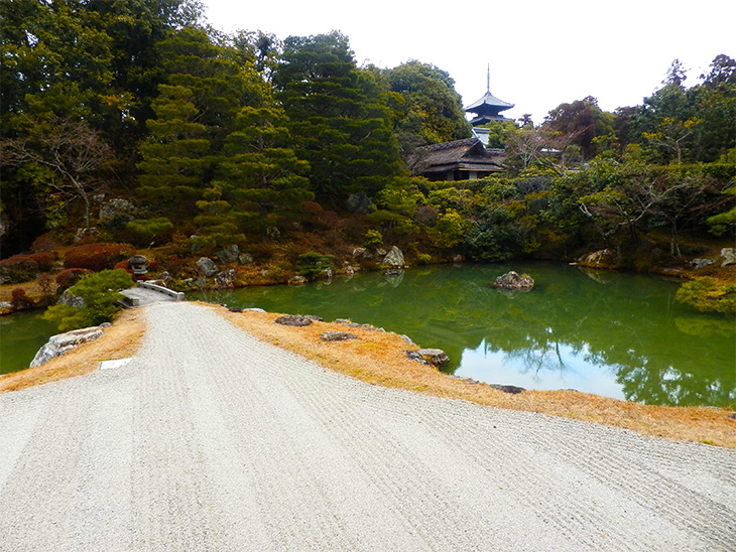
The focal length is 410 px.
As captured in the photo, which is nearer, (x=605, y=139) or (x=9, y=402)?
(x=9, y=402)

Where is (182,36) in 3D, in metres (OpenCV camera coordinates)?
(-8.04, -10.41, 17.98)

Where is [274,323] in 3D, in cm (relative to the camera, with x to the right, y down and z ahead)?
(-194, 100, 861)

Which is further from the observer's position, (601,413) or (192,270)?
(192,270)

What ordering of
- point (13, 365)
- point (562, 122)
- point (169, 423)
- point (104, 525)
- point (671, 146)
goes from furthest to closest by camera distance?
1. point (562, 122)
2. point (671, 146)
3. point (13, 365)
4. point (169, 423)
5. point (104, 525)

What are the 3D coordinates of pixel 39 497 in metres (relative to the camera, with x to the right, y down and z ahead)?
(-2.43, 1.64, 3.06)

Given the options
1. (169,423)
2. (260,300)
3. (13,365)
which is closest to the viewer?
(169,423)

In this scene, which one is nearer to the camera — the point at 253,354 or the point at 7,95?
the point at 253,354

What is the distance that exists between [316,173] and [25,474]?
18788 millimetres

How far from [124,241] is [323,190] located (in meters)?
9.91

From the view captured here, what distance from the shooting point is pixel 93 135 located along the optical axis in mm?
15961

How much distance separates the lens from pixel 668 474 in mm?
3285

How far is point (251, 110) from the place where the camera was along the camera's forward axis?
54.0ft

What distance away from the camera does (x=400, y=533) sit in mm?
2686

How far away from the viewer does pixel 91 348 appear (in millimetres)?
6980

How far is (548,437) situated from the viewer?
3906 millimetres

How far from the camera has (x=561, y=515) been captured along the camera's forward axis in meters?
2.85

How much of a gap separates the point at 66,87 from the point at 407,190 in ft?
49.0

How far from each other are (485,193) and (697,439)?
1910cm

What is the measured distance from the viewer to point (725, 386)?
6.52 meters

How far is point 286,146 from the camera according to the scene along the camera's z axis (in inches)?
762

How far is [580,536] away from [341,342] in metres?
4.94

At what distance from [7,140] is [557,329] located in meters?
19.4
